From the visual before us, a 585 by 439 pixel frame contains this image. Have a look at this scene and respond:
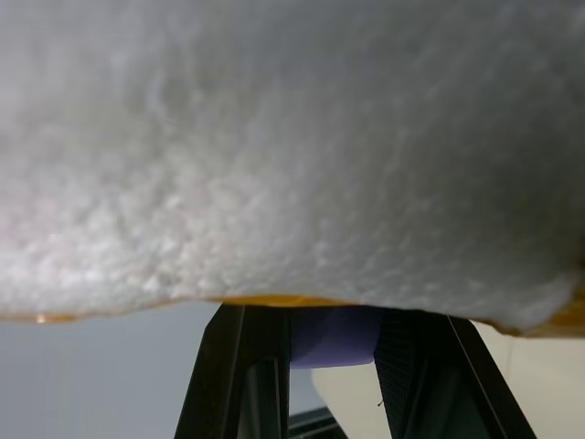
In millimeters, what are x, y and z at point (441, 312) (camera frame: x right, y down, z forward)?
(24, 14, 57)

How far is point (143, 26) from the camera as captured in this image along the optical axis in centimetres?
4.1

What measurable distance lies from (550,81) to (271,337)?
0.179 feet

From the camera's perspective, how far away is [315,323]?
75 mm

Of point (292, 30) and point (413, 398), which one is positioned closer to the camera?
point (292, 30)

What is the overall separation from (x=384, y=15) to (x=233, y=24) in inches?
0.72

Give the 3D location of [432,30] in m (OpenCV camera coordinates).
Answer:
(0.017, -0.024, 0.044)

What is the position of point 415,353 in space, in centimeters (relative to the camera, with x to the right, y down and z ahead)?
(2.2, 2.3, 6.3)

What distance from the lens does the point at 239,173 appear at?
4.7 cm

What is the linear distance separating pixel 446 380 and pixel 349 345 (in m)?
0.022

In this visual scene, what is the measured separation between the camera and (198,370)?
5.8 cm

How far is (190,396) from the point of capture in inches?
2.19

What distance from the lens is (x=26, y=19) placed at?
0.127 ft

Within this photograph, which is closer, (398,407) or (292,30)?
(292,30)

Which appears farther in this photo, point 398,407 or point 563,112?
point 398,407

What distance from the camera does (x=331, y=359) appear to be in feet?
0.262

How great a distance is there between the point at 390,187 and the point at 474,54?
0.77 inches

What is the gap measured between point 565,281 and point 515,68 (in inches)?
1.31

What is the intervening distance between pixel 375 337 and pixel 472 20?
6.1cm

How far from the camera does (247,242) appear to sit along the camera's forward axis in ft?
0.169

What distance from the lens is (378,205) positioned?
49mm
